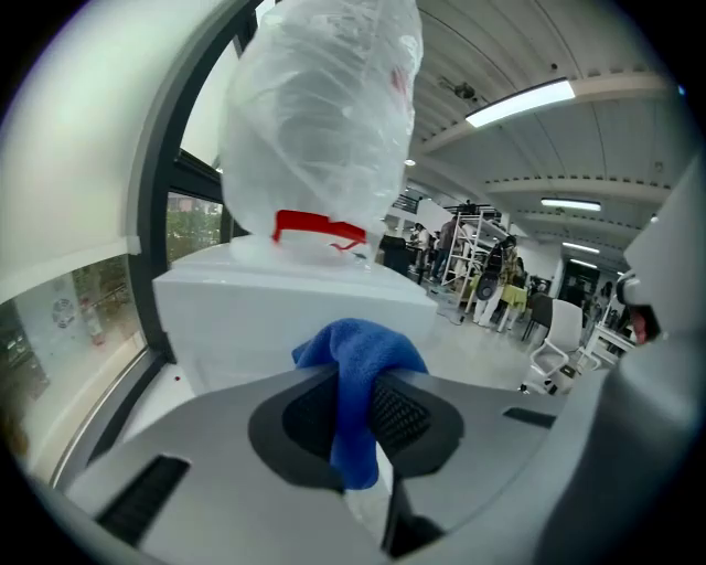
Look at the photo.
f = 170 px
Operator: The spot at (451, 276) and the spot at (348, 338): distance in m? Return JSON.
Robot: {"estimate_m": 4.090}
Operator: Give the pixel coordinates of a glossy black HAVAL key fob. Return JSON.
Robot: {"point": null}
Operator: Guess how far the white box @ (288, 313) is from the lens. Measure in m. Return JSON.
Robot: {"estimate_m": 0.126}
